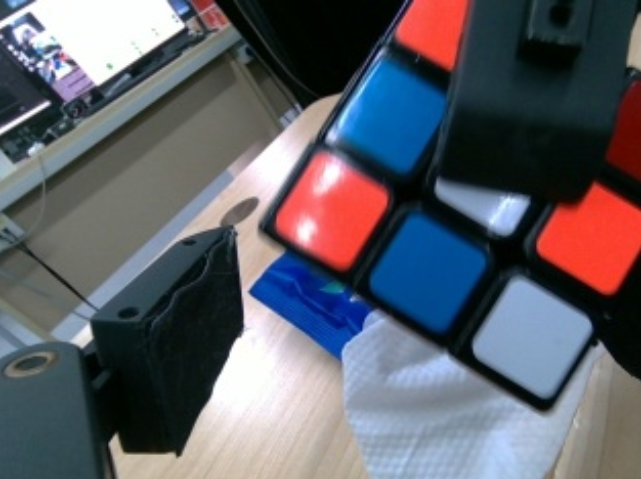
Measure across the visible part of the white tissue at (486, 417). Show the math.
Real size: about 8.5 cm
Endpoints: (345, 396), (567, 430)
Apparent size = sqrt((567 - 345)^2 + (430 - 396)^2) = 225 px
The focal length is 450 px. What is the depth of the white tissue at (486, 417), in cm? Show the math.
Depth = focal length * real size / apparent size = 450 * 8.5 / 225 = 17.0 cm
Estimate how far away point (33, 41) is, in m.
1.608
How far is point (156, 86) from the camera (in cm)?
153.1
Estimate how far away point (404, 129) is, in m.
0.083
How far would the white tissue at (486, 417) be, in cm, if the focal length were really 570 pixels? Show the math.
Depth = focal length * real size / apparent size = 570 * 8.5 / 225 = 21.5 cm
